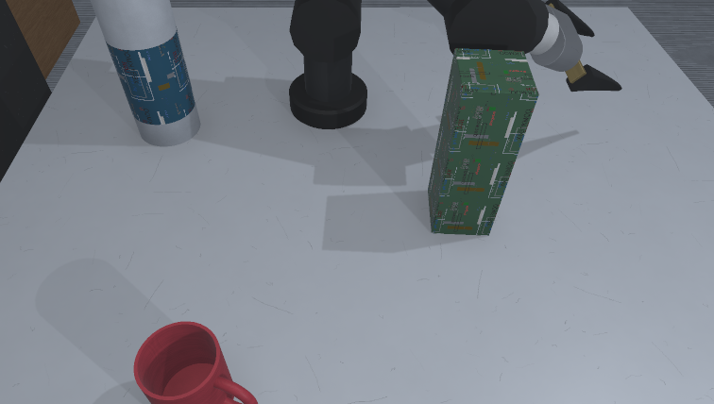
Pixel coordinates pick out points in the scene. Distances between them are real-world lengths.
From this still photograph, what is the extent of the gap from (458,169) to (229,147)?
0.349 metres

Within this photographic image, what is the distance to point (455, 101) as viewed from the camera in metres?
0.513

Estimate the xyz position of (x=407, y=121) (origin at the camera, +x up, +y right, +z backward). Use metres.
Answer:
(0.125, 0.078, -0.788)

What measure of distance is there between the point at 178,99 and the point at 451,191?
0.389 meters

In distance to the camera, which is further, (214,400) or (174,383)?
(174,383)

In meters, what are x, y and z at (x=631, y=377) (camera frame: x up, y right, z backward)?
(-0.178, 0.280, -0.519)

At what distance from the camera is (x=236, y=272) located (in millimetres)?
590

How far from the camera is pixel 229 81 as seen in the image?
845 mm

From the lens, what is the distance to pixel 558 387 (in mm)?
509

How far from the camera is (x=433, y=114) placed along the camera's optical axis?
2.628 feet

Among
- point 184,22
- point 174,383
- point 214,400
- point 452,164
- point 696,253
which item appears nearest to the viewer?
point 214,400

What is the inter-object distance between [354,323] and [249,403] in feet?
0.506

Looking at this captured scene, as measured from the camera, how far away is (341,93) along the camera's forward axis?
755 millimetres

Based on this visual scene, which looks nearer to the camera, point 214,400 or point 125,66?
point 214,400

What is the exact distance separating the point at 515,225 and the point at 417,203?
0.127 metres

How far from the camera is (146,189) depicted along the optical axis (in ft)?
2.215

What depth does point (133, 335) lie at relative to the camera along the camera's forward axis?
53.3 centimetres
